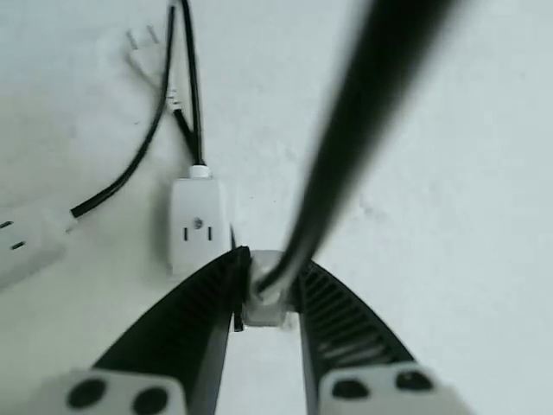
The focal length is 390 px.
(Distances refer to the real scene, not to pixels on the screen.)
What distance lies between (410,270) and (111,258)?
164 mm

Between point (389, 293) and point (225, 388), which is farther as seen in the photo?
point (389, 293)

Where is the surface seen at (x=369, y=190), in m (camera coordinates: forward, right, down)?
(0.235, 0.059, -0.007)

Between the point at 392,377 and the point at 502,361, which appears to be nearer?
the point at 392,377

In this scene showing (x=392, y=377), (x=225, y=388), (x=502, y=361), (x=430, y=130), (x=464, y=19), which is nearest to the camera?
(x=392, y=377)

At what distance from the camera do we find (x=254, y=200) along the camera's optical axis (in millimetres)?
224

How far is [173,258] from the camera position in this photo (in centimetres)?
19.2

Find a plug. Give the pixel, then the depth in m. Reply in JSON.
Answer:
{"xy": [262, 305], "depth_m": 0.120}

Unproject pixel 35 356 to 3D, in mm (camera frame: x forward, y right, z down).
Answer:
(188, -112, 74)

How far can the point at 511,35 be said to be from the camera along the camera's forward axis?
0.931 ft

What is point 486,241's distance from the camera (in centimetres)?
23.7

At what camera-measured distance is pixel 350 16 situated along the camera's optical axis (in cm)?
26.7

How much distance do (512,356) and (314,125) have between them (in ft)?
0.571

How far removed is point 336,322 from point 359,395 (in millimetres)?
24

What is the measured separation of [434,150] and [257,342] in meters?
0.159

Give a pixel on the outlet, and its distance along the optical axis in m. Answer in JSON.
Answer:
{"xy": [200, 226], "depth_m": 0.196}

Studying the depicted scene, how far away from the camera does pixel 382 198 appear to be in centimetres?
23.5

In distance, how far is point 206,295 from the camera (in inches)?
4.25

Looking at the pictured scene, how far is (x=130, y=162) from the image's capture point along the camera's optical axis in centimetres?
21.9
